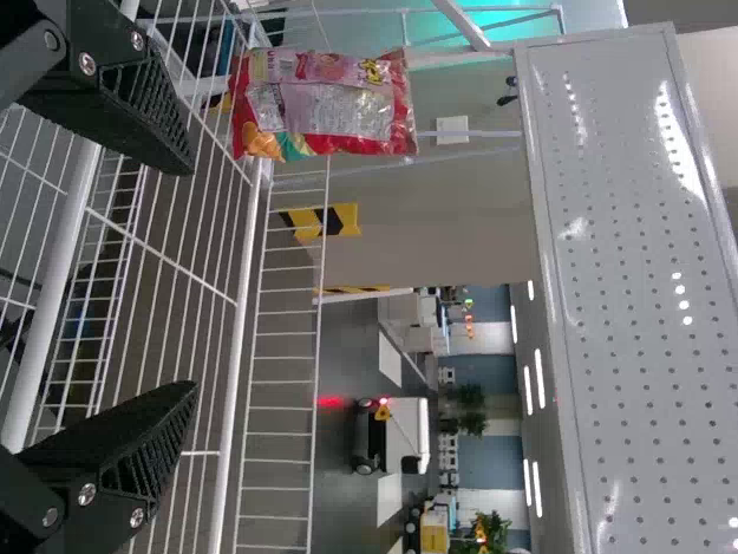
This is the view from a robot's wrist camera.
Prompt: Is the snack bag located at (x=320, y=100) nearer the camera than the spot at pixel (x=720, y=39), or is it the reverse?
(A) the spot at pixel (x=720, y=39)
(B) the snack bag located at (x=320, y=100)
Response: (B)

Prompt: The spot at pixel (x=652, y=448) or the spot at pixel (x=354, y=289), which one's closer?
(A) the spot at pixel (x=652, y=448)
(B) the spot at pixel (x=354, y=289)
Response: (A)

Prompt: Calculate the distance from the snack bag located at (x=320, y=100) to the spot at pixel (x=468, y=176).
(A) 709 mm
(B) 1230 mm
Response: (B)

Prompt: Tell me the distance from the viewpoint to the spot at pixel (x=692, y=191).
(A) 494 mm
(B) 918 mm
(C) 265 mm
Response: (A)

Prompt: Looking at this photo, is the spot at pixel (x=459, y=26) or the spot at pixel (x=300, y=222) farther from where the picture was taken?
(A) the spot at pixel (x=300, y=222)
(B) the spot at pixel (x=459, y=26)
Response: (A)

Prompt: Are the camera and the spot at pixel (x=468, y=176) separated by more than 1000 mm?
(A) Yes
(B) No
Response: (A)

